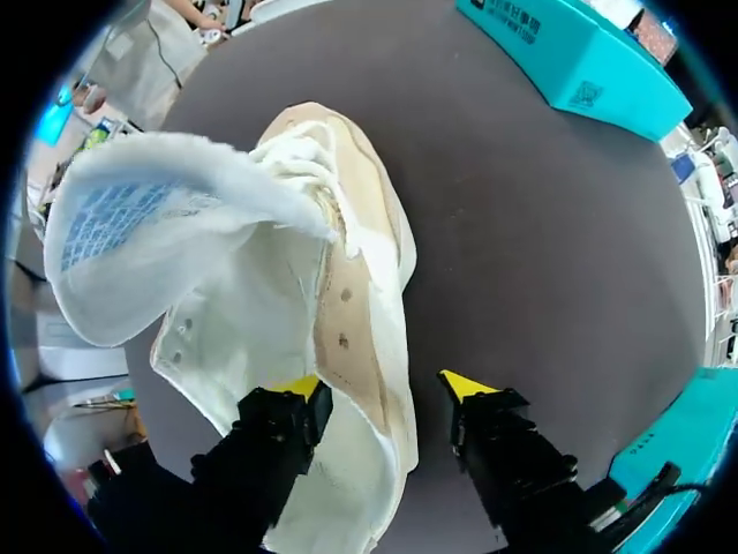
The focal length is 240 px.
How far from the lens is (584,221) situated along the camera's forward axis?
0.526 feet

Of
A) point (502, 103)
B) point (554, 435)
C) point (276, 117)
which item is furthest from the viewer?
point (276, 117)

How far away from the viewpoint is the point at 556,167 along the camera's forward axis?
168 millimetres

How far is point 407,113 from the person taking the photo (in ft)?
0.616

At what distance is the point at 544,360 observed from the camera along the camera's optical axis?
0.499ft

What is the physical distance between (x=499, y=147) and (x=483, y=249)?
10.3cm

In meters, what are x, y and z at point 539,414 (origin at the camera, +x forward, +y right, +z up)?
(0.146, 0.125, -0.106)

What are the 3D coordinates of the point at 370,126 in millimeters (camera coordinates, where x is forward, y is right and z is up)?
(189, -13, 145)

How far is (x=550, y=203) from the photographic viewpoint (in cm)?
16.5

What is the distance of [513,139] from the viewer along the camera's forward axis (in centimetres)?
17.5

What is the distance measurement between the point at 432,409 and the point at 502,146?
0.746 feet

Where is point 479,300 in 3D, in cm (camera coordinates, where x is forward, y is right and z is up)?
(16.3, 6.7, -1.2)

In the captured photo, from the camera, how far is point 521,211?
167mm

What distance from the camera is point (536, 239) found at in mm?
164

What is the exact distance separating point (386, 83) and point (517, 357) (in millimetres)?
289

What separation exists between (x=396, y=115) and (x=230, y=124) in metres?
0.218

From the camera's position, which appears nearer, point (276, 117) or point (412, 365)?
point (412, 365)

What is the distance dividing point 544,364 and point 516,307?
2.10 inches

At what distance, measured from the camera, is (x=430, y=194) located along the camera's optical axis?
176mm

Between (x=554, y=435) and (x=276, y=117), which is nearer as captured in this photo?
(x=554, y=435)

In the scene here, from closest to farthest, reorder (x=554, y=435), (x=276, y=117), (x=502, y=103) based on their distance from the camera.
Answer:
(x=554, y=435)
(x=502, y=103)
(x=276, y=117)

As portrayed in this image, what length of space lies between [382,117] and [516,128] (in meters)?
0.132
